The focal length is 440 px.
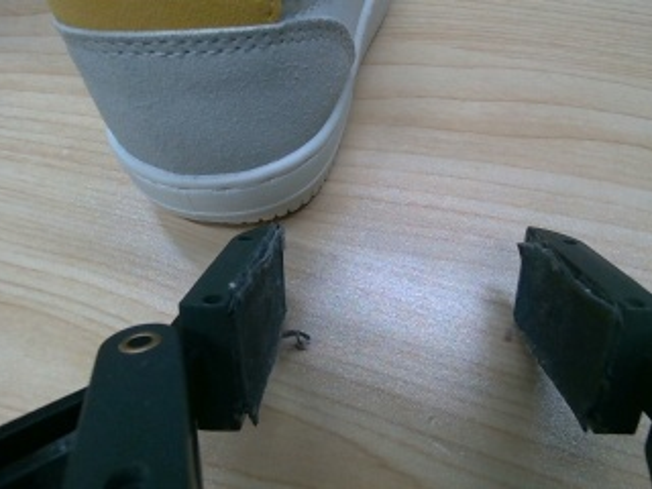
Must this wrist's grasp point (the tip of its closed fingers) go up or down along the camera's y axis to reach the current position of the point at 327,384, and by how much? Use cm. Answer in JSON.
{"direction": "down", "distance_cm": 2.5}

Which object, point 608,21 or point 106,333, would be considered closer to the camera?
point 106,333

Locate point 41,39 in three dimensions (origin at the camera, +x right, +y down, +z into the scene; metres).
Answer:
(-0.101, -0.073, 0.167)

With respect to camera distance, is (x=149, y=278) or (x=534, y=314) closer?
(x=534, y=314)

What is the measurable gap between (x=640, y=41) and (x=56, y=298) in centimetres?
20.3

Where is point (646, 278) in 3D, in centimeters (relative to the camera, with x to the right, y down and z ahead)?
(8.2, 0.9, 10.6)

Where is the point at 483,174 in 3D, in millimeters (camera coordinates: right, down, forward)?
(46, -21, 125)

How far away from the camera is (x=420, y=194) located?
123 millimetres

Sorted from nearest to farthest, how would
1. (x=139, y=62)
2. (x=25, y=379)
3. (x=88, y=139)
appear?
1. (x=139, y=62)
2. (x=25, y=379)
3. (x=88, y=139)

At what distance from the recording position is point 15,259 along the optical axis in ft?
0.401

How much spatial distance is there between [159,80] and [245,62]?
0.016 m

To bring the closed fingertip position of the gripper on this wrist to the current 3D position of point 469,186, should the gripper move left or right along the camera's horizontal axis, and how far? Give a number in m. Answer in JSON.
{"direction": "right", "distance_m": 0.022}

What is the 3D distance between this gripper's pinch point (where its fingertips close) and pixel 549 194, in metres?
0.050

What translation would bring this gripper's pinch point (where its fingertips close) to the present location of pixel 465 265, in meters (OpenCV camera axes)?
(0.017, -0.001, 0.001)

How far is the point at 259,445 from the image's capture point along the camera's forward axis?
0.095 meters

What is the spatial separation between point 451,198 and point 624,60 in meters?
0.089

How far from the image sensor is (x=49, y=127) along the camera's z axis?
0.145 m

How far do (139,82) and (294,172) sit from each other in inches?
1.43

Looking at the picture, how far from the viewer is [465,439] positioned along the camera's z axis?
0.303 ft

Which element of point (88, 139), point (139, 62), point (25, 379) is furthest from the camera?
point (88, 139)

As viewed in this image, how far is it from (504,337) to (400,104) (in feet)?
0.260

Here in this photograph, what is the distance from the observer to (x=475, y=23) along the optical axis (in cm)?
15.9

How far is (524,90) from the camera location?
14.1 centimetres

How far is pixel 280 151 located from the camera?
0.329 ft

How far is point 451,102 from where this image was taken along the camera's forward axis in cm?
14.0

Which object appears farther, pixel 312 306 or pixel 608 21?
pixel 608 21

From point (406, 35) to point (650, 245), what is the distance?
10.6 cm
